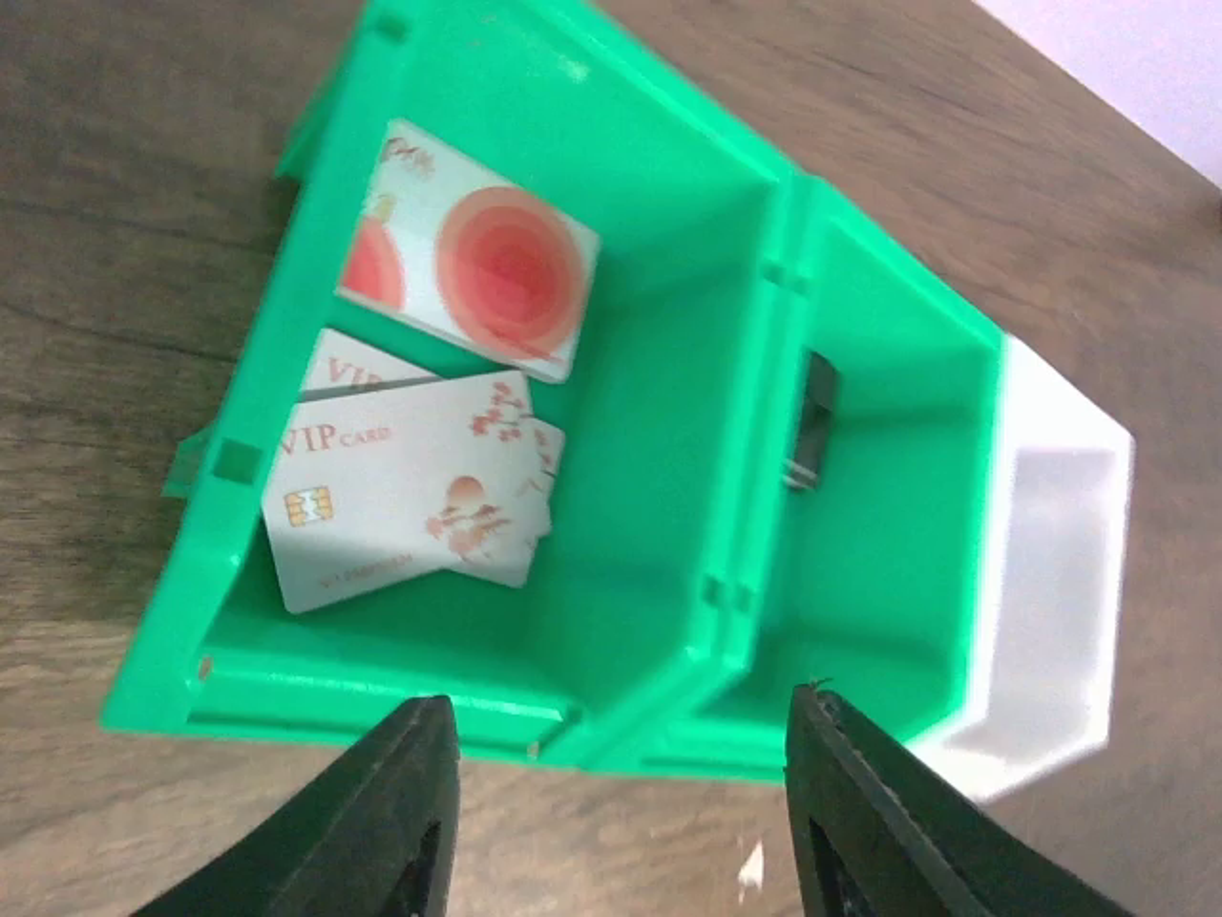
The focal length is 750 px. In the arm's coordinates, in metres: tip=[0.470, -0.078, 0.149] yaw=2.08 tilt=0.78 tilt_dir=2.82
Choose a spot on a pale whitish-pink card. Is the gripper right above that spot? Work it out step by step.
Pale whitish-pink card: pixel (461, 253)
Where the gripper would land: (335, 620)
Error right in the picture ~ 0.035 m
Error up in the picture ~ 0.108 m
Picture right, in the arm's axes = (cos(yaw), sin(yaw)) = (cos(2.08), sin(2.08)) = (-0.487, 0.873)
Picture up, in the arm's axes = (-sin(yaw), cos(yaw)) = (-0.873, -0.487)
Move = error right * picture right + error up * picture up = 0.035 * (-0.487, 0.873) + 0.108 * (-0.873, -0.487) = (-0.111, -0.022) m
New position = tip + move = (0.470, -0.078) + (-0.111, -0.022) = (0.359, -0.100) m
Distance to move = sqrt((-0.111)**2 + (-0.022)**2) = 0.113 m
Lined up (within 0.02 m)? 0.113 >= 0.02, so no
